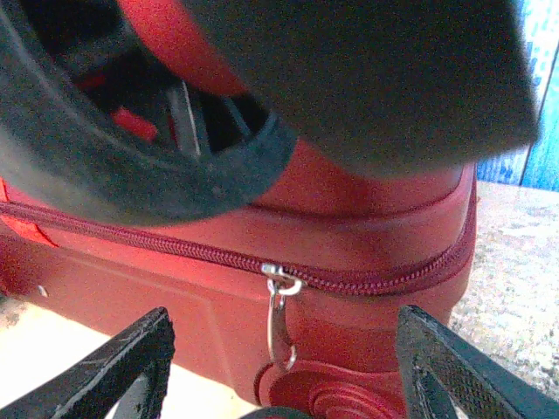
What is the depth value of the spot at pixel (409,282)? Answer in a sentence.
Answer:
The spot at pixel (409,282) sits 10.3 cm from the camera.
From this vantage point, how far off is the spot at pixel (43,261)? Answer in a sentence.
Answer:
The distance between the lens and the spot at pixel (43,261) is 21.4 cm.
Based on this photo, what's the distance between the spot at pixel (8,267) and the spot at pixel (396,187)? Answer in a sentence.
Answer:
Measured point to point, the spot at pixel (8,267) and the spot at pixel (396,187) are 29.3 cm apart.
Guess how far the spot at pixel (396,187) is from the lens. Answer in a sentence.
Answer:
The distance between the lens and the spot at pixel (396,187) is 9.3 cm.
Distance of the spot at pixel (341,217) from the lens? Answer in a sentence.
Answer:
Along the camera's viewing axis, the spot at pixel (341,217) is 9.9 cm out.
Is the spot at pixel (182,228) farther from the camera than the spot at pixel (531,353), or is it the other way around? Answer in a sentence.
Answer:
Of the spot at pixel (182,228) and the spot at pixel (531,353), the one with the larger depth is the spot at pixel (531,353).
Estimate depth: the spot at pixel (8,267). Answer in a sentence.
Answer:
The depth of the spot at pixel (8,267) is 25.7 cm.
